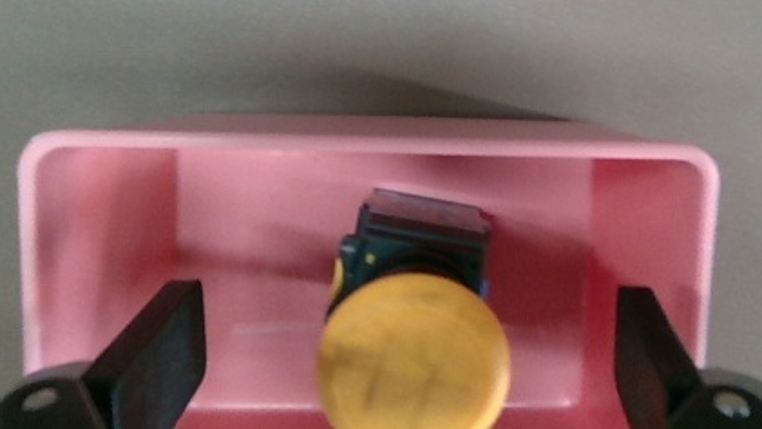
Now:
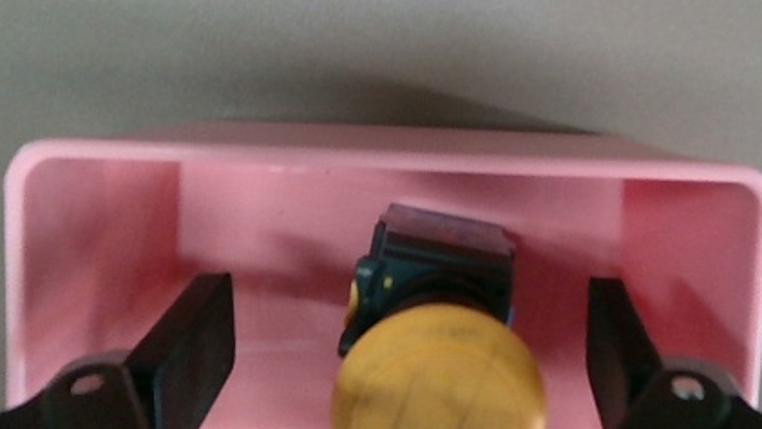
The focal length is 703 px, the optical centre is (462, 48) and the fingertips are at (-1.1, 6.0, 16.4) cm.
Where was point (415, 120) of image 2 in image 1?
[397, 109]
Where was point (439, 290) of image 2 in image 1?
[415, 263]
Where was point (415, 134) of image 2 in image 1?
[394, 122]
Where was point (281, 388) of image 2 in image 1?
[272, 363]
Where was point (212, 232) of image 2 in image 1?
[209, 215]
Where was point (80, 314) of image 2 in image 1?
[88, 291]
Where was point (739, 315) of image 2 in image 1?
[687, 281]
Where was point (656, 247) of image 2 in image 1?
[616, 220]
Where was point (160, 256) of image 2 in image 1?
[160, 238]
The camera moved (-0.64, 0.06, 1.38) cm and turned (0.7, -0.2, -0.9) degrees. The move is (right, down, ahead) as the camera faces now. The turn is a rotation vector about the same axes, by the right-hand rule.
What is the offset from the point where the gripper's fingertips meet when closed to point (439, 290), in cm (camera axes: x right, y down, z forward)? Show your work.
Same point in image 1: (415, 263)
Lens distortion: small
With the camera's turn undone = (415, 263) rotated by (-0.7, 0.2, 0.9) degrees = (414, 272)
Disparity in x = 414 - 439 = -25 px
Pixels from centre = 414 - 462 = -48 px
Depth = (focal length * move right - pixels from centre * move ahead) / disparity = (703 * (-0.64) - (-48) * 1.38) / (-25) = (-449.92 - (-66.24)) / (-25) = -383.68 / (-25) = 15.3 cm
Right of the camera = (x - centre x) * depth / focal length = (439 - 462) * 15.3 / 703 = -0.5 cm
Down from the camera = (y - centre y) * depth / focal length = (290 - 48) * 15.3 / 703 = 5.3 cm
From the fingertips = (right, down, depth) - fingertips = (-0.5, 5.3, 15.3) - (-1.1, 6.0, 16.4) = (0.6, -0.7, -1.1) cm
Between the fingers? yes
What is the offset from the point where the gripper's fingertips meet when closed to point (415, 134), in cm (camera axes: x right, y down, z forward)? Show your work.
Same point in image 1: (394, 122)
Lens distortion: small
With the camera's turn undone = (394, 122) rotated by (-0.7, 0.2, 0.9) degrees = (395, 130)
Disparity in x = 395 - 415 = -20 px
Pixels from centre = 395 - 462 = -67 px
Depth = (focal length * move right - pixels from centre * move ahead) / disparity = (703 * (-0.64) - (-67) * 1.38) / (-20) = (-449.92 - (-92.46)) / (-20) = -357.46 / (-20) = 17.9 cm
Right of the camera = (x - centre x) * depth / focal length = (415 - 462) * 17.9 / 703 = -1.2 cm
Down from the camera = (y - centre y) * depth / focal length = (134 - 48) * 17.9 / 703 = 2.2 cm
From the fingertips = (right, down, depth) - fingertips = (-1.2, 2.2, 17.9) - (-1.1, 6.0, 16.4) = (-0.1, -3.8, 1.5) cm
Between the fingers? no
